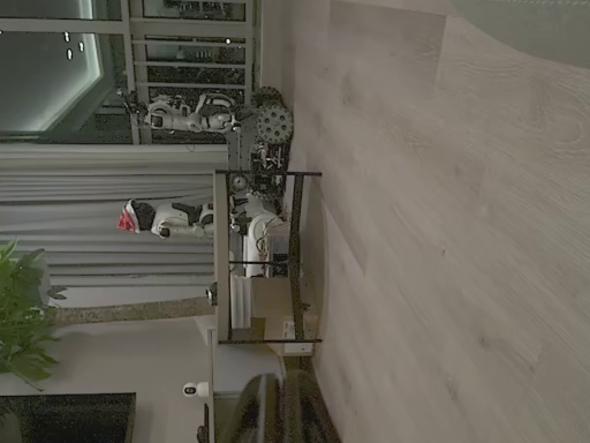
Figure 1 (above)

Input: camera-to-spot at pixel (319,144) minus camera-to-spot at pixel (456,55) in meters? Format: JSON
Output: {"result_m": 1.46}
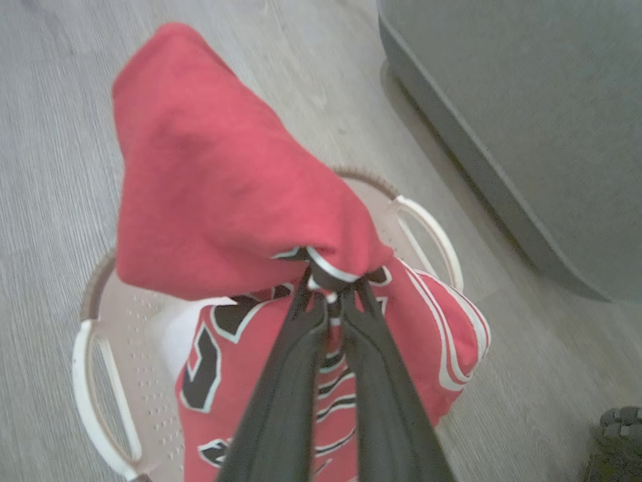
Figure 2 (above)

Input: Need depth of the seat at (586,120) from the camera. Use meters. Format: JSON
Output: {"result_m": 0.29}
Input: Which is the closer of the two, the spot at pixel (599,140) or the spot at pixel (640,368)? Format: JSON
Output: {"result": "spot at pixel (599,140)"}
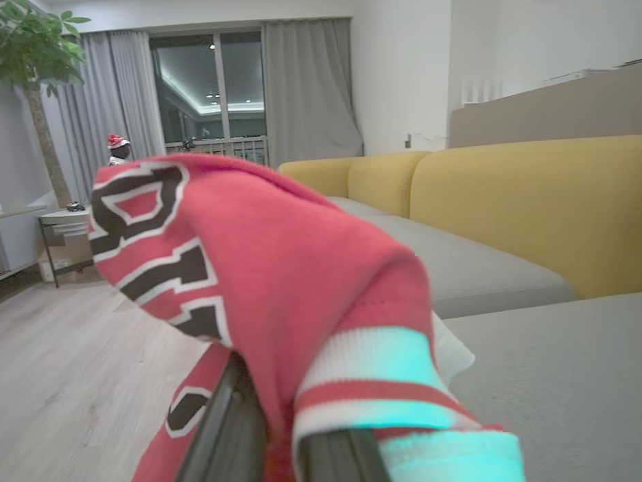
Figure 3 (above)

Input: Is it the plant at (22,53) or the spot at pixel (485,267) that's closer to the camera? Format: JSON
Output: {"result": "spot at pixel (485,267)"}
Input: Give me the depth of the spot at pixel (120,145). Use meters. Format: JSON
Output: {"result_m": 3.21}
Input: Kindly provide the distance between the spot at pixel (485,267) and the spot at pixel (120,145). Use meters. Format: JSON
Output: {"result_m": 3.47}
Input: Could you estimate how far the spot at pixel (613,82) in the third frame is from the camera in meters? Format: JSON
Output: {"result_m": 1.11}
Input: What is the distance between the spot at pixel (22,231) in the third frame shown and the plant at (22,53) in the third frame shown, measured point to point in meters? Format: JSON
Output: {"result_m": 1.31}
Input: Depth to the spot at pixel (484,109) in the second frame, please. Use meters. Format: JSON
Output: {"result_m": 0.39}
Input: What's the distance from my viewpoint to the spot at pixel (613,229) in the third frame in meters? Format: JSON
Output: {"result_m": 0.87}
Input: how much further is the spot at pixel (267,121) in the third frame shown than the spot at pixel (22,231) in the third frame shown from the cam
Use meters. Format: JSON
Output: {"result_m": 1.82}
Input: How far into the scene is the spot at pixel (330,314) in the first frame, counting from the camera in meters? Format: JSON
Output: {"result_m": 2.42}
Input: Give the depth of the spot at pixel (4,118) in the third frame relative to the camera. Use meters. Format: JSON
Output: {"result_m": 2.33}
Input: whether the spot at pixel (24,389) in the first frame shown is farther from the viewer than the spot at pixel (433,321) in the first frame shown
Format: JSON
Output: {"result": true}
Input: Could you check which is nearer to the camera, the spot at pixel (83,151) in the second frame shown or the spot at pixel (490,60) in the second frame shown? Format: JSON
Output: {"result": "spot at pixel (490,60) in the second frame shown"}
